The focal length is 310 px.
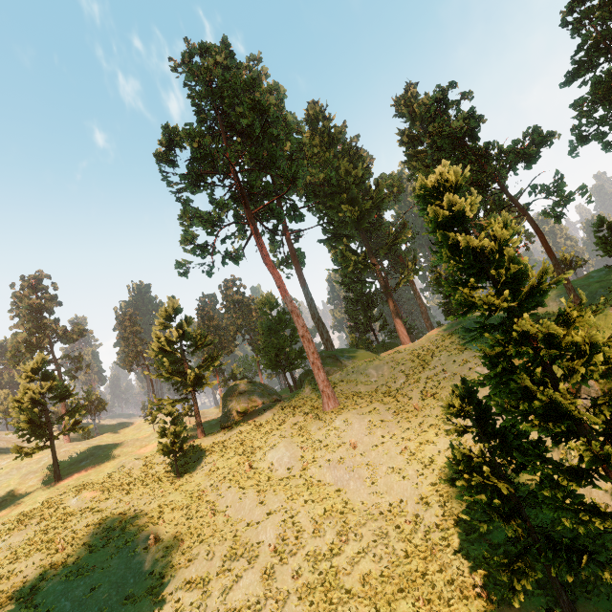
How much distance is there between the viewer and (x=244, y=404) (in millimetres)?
34875

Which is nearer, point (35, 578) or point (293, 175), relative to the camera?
point (35, 578)

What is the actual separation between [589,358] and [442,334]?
28.7 m

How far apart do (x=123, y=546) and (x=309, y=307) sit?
35565mm

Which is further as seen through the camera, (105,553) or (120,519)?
(120,519)

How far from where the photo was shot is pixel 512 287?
11.4 m

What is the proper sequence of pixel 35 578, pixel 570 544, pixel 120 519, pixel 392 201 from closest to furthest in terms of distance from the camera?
pixel 570 544, pixel 35 578, pixel 120 519, pixel 392 201

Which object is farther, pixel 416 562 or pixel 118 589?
pixel 118 589

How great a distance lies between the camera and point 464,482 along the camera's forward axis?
456 inches

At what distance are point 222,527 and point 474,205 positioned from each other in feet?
75.2

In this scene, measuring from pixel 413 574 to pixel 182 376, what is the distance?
31.1 m

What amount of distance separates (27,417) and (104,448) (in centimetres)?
1119

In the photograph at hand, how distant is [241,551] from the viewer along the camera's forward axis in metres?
17.6

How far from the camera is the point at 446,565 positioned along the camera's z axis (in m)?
14.8

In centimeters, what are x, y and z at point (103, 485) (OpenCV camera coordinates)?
(-1869, 1657, 2828)

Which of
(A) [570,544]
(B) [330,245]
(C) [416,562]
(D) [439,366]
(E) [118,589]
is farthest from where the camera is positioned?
(B) [330,245]

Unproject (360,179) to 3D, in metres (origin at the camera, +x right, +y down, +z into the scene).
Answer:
(9.22, -21.62, 52.22)

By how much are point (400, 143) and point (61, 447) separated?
3002 inches

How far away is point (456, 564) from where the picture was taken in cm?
1458

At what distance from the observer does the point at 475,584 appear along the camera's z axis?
13.5 metres

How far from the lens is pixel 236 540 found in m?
18.4

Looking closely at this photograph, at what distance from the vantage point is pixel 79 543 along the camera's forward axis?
20578 millimetres

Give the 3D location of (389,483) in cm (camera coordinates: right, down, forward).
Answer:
(558, 1183, 2041)
